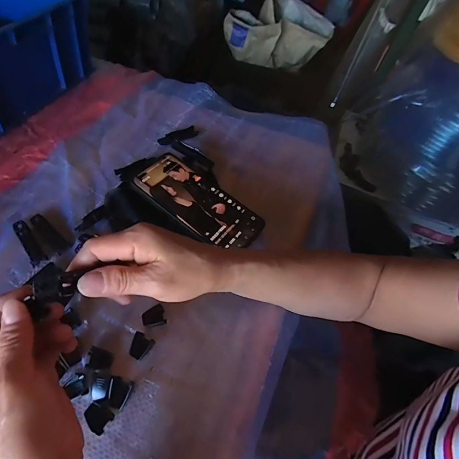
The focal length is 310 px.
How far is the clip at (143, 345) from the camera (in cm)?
29.7
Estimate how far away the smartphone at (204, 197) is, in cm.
38.1
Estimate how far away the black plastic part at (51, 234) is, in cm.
36.5
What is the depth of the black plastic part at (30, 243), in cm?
35.4
